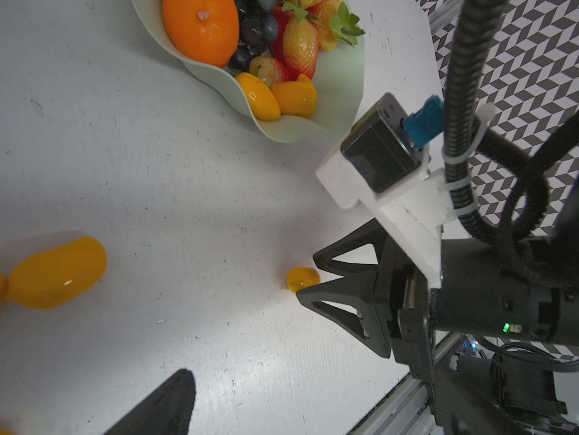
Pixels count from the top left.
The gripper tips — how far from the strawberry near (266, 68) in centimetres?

21.6 cm.

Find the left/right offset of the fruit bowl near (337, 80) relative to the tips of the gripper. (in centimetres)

Looks like 3.9 cm right.

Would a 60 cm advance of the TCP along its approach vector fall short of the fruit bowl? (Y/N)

N.

